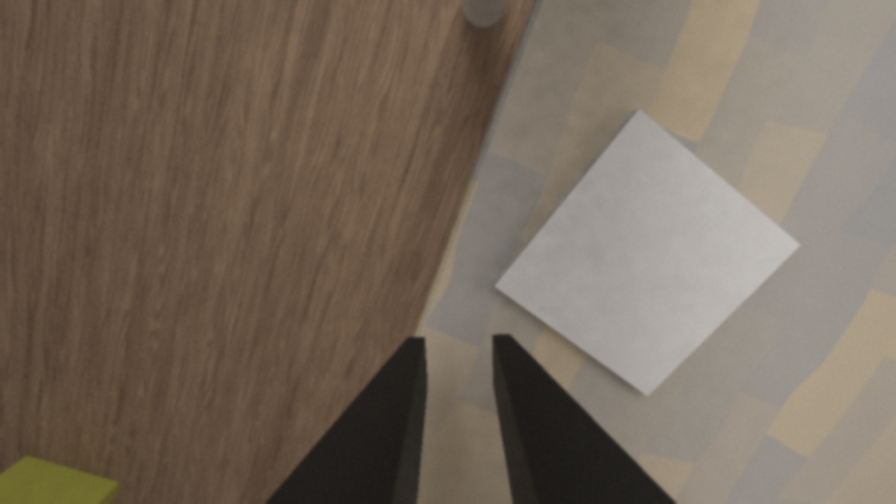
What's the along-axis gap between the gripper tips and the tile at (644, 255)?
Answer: 2.5 in along the approach axis.
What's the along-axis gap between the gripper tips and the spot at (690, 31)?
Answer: 2.7 in along the approach axis.
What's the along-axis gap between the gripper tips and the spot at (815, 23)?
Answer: 2.6 in along the approach axis.
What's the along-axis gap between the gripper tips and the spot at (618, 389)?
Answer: 2.9 in along the approach axis.
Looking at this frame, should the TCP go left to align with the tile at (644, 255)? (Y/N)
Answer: N
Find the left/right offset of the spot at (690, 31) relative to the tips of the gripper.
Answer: About 3.7 in to the right.
